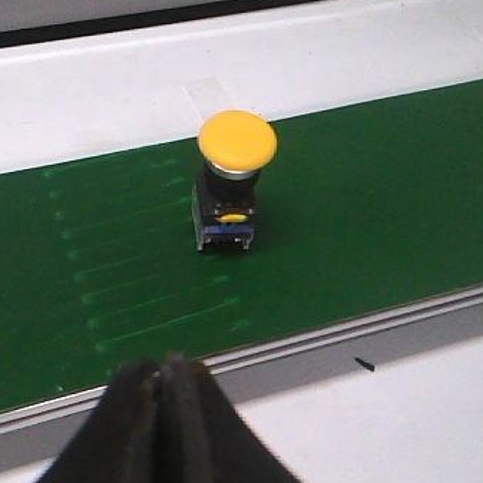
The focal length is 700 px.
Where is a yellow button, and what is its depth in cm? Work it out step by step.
Position in the image: (235, 139)
Edge pixels: (198, 141), (275, 141)
Apparent span = 275 - 198 = 77 px
Actual span ≈ 3.7 cm
Distance = focal length · actual span / apparent span = 700 · 3.7 / 77 = 33.6 cm
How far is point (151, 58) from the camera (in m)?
0.589
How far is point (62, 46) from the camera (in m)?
0.591
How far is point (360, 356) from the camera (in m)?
0.436
